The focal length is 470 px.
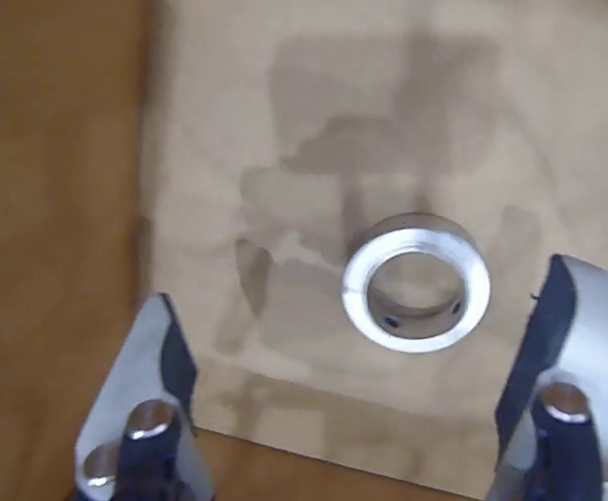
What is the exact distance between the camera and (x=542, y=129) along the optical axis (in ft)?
0.464

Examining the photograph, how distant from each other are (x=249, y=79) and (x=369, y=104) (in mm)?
39

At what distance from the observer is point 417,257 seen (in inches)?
6.58

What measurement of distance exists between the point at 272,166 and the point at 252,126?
14mm

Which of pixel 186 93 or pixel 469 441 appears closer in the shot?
pixel 186 93

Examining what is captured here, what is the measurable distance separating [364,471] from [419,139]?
157 mm

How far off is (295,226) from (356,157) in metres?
0.034

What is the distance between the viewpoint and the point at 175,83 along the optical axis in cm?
16.1

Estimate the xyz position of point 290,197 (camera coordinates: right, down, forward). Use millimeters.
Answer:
(-7, -18, 168)

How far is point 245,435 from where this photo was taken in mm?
219

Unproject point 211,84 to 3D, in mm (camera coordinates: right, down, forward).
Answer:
(-31, -53, 159)

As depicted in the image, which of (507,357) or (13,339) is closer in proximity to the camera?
(13,339)

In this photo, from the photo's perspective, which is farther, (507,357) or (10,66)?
(507,357)

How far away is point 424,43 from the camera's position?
140 millimetres

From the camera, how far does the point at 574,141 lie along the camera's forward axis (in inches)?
5.53

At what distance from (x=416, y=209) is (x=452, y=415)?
0.094m

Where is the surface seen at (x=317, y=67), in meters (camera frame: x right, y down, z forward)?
(0.003, -0.057, 0.149)

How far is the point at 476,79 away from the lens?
14.0 centimetres

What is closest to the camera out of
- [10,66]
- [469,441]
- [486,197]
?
[10,66]

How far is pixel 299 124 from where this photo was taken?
158 mm

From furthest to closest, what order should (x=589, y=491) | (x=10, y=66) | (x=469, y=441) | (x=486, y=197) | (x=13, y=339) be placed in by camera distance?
1. (x=469, y=441)
2. (x=486, y=197)
3. (x=13, y=339)
4. (x=10, y=66)
5. (x=589, y=491)

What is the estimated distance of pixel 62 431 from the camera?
167 millimetres

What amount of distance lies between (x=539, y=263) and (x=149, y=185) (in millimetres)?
143
